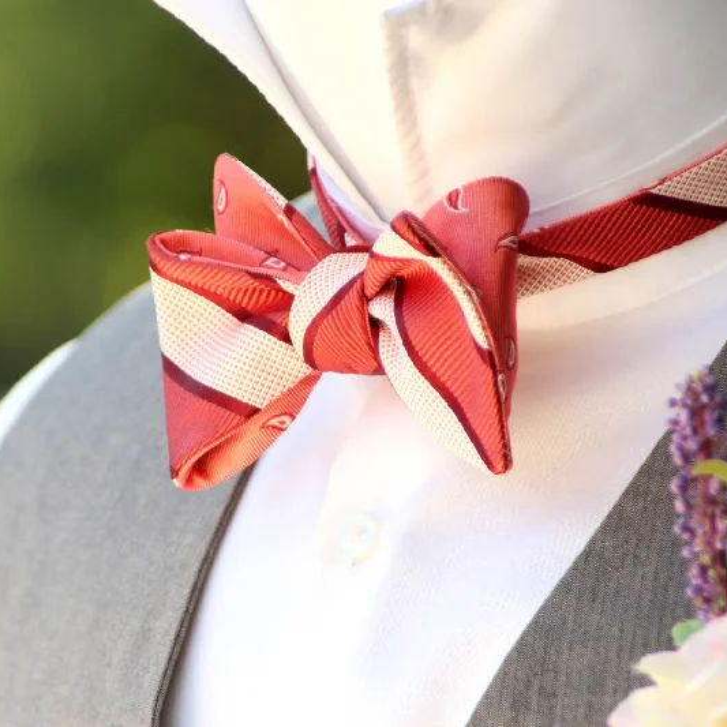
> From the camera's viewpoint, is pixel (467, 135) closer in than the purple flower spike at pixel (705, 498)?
No.
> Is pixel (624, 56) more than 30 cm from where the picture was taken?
Yes.
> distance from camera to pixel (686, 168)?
69.9 cm.
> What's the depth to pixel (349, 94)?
72.9 cm.
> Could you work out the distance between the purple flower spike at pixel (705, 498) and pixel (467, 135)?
26.3 cm.
